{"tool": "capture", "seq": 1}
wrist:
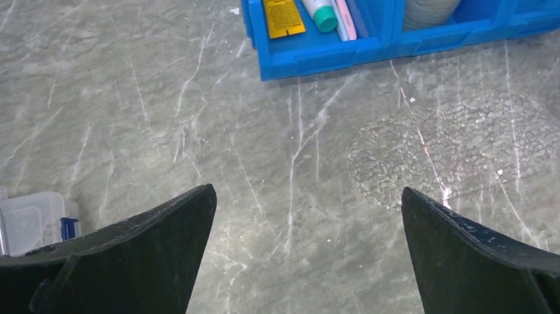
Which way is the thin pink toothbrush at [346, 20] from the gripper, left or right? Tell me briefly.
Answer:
Right.
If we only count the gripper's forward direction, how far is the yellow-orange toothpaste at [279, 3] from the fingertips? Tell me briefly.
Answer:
33.5 centimeters ahead.
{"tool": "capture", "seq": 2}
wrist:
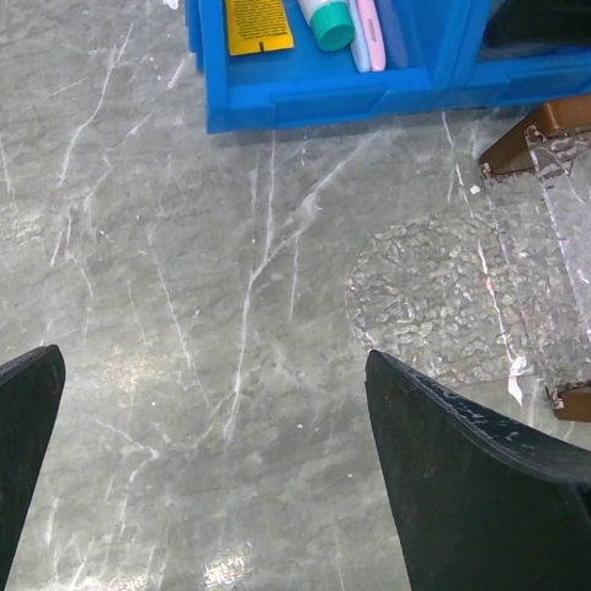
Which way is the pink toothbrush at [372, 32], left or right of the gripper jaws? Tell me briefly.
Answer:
The pink toothbrush at [372, 32]? right.
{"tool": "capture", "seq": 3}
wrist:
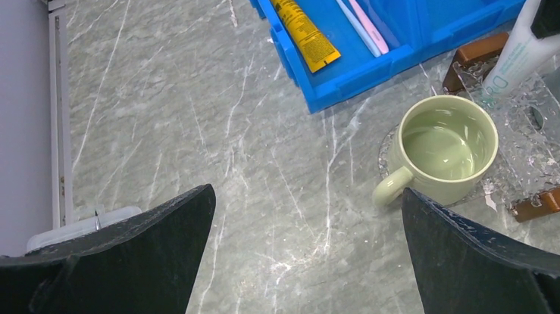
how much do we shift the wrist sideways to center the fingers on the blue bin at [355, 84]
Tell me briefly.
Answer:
Close to 4.6 centimeters right.
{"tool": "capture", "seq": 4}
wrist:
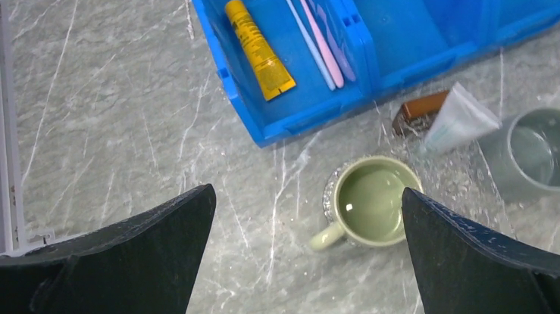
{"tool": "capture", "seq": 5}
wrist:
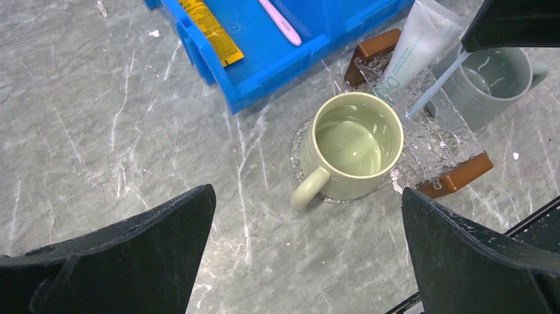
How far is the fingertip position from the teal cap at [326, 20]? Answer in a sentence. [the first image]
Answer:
The fingertips are 31.9 centimeters from the teal cap at [326, 20].
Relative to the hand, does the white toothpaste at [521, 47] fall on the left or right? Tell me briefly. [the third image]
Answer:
Right, I think.
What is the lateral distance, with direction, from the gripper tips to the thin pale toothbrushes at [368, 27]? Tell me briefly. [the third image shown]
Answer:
About 7.0 centimeters right.
